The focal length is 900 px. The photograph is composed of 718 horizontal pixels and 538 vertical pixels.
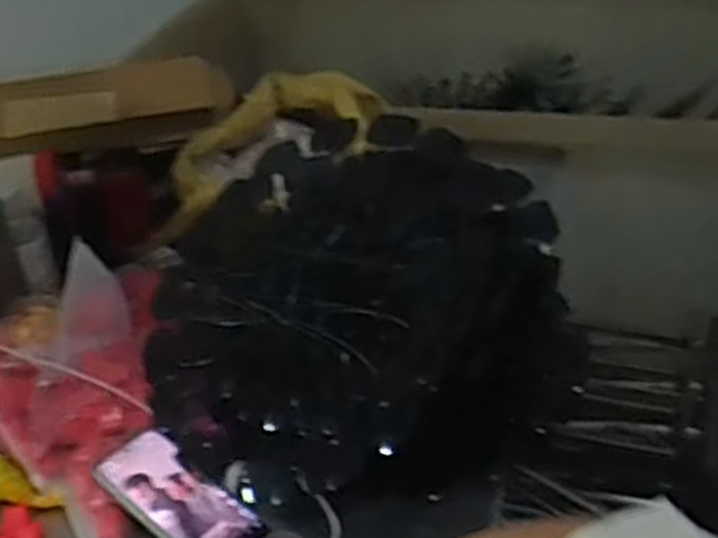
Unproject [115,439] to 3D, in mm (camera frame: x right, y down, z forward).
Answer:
(-229, 161, 844)

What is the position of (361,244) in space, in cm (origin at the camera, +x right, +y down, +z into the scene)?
(0.2, -2.3, 86.8)

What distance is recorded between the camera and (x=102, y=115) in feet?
3.662

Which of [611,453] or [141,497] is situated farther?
[611,453]

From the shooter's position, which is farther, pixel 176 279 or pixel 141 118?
pixel 141 118

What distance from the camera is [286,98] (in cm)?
119.7

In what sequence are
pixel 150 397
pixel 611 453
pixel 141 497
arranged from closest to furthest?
pixel 141 497, pixel 150 397, pixel 611 453

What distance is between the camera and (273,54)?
201.6cm

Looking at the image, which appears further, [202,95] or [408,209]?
[202,95]

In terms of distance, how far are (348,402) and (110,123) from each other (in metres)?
0.526

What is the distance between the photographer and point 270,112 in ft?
3.931

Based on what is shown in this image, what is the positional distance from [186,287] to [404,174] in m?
0.266

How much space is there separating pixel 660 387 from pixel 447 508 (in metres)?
0.597

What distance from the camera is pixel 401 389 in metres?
0.823

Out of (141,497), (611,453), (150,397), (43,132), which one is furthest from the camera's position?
(611,453)

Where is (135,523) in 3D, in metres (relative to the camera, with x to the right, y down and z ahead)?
(-0.200, 0.227, 0.799)

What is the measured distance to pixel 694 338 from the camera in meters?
1.408

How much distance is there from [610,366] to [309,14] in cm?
106.3

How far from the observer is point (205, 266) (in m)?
0.951

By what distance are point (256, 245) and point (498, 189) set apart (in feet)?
0.817

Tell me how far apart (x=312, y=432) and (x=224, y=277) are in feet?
0.634

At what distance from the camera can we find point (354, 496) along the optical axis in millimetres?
835

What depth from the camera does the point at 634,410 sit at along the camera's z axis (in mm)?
1318
